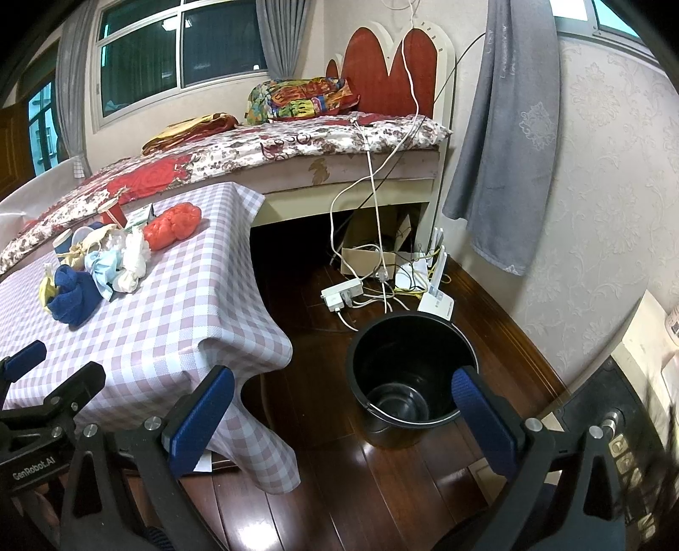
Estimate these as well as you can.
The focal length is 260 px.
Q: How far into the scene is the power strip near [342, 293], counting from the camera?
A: Close to 82.7 cm.
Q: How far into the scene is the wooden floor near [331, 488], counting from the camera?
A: Close to 44.3 cm.
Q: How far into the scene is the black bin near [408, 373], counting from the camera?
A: Close to 58.8 cm.
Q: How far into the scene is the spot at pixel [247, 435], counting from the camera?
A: Close to 23.0 cm.
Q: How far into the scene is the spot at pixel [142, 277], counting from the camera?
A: Close to 27.8 cm.
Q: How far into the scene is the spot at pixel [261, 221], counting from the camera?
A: Close to 72.3 cm.
